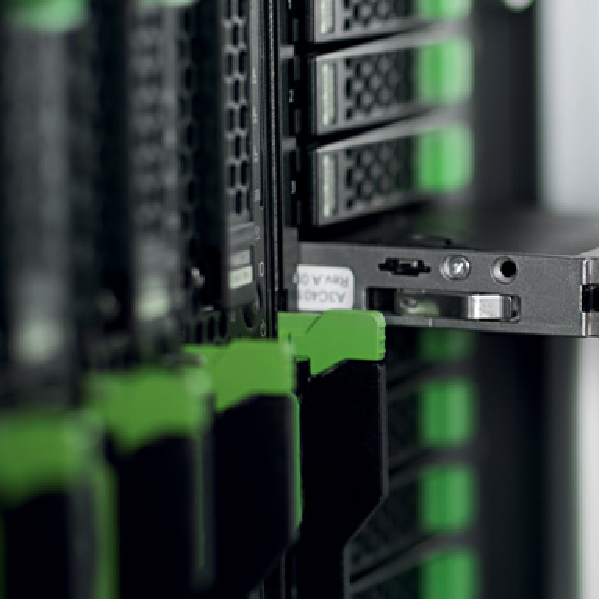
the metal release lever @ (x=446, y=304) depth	0.39 m
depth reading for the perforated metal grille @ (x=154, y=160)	0.32 m
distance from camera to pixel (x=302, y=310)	0.40 m
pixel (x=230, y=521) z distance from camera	0.34 m
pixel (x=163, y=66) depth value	0.32 m
